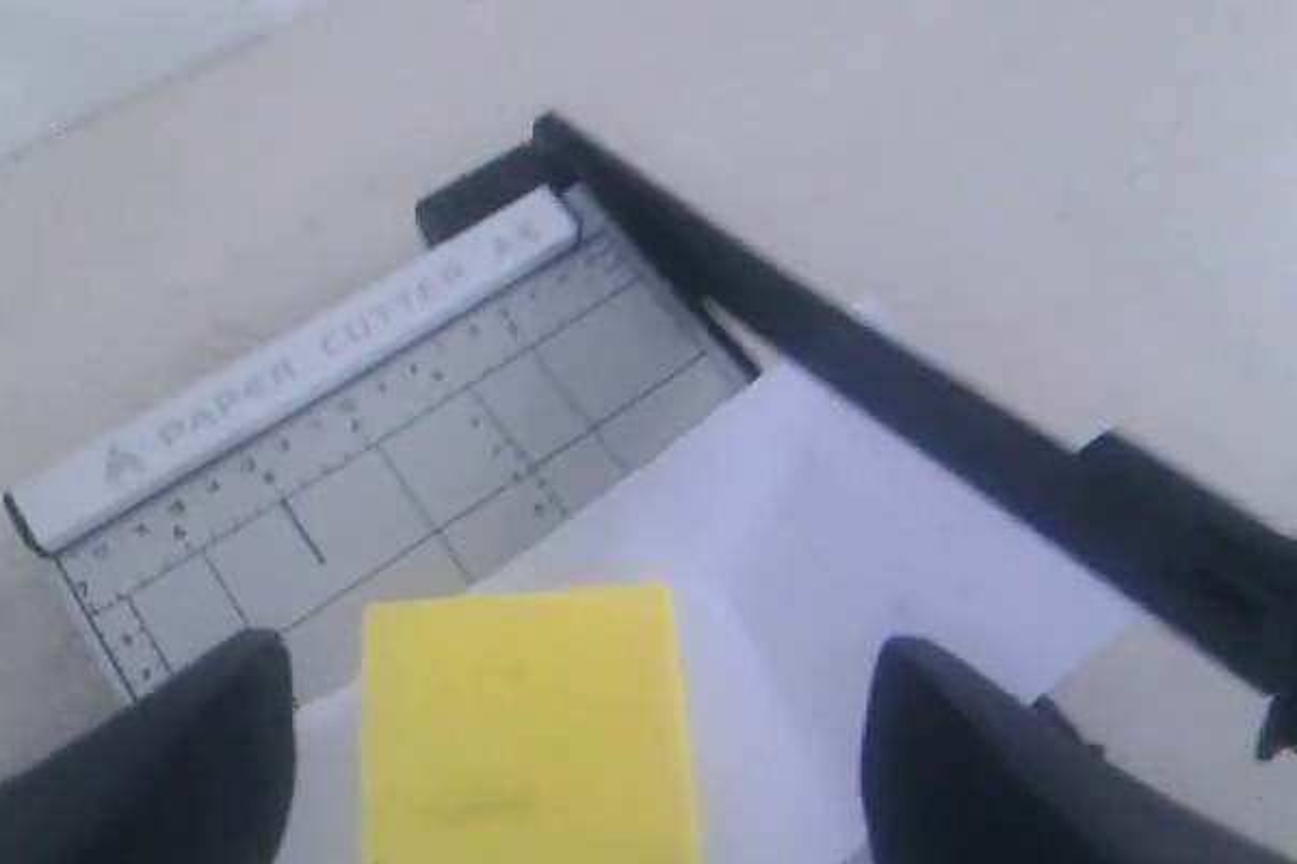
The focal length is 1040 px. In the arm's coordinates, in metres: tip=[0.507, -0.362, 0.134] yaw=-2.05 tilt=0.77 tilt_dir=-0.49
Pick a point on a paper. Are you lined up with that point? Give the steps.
Paper: at (804, 535)
Going straight down, the gripper lands at: (568, 795)
Error right in the picture ≈ 0.061 m
Error up in the picture ≈ 0.073 m
Picture right, in the arm's axes = (cos(yaw), sin(yaw)) = (cos(-2.05), sin(-2.05)) = (-0.461, -0.887)
Picture up, in the arm's axes = (-sin(yaw), cos(yaw)) = (0.887, -0.461)
Move = error right * picture right + error up * picture up = 0.061 * (-0.461, -0.887) + 0.073 * (0.887, -0.461) = (0.037, -0.088) m
New position = tip + move = (0.507, -0.362) + (0.037, -0.088) = (0.544, -0.450) m
Length of the move = sqrt(0.037^2 + (-0.088)^2) = 0.095 m
Lined up (within 0.02 m)? 0.095 >= 0.02, so no
